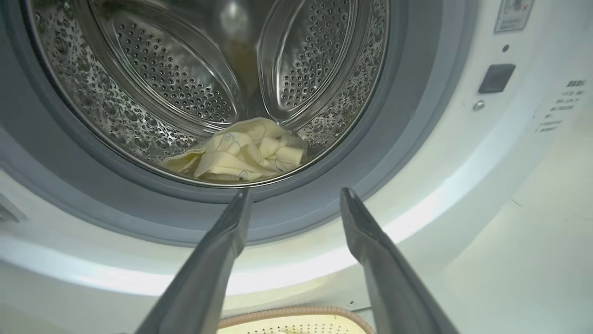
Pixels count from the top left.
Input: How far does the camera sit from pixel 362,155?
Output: Roughly 9in
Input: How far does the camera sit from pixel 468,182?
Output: Roughly 9in
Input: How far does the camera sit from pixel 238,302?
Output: Roughly 12in
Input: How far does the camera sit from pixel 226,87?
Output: Roughly 19in
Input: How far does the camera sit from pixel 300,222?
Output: Roughly 10in
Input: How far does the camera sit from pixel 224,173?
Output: Roughly 12in
